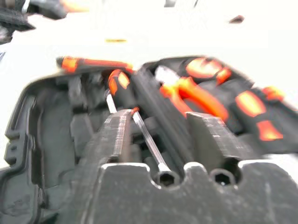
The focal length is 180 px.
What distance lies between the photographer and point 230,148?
0.229 ft

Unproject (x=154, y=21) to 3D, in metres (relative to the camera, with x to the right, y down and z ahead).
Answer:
(0.020, -0.276, 0.576)

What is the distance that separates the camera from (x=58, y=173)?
159 millimetres

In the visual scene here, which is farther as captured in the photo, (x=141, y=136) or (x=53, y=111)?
(x=53, y=111)

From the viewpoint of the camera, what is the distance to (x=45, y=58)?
0.35 meters

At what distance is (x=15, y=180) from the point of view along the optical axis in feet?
0.44

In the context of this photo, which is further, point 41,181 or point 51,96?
point 51,96

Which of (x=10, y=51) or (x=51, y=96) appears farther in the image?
(x=10, y=51)

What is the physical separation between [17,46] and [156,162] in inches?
15.92

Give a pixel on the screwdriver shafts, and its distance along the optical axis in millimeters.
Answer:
(148, 140), 178 millimeters

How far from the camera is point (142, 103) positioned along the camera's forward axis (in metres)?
0.22

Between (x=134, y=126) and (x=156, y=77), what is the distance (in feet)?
0.34

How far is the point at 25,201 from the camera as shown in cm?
12.5

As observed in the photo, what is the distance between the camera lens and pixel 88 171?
0.219ft

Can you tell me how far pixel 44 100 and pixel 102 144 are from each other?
0.19 m

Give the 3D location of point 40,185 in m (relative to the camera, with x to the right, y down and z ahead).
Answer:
(-0.083, 0.059, 0.142)

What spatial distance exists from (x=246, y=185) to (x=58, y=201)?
12.9 centimetres

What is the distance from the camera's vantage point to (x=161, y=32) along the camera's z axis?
49.8 centimetres
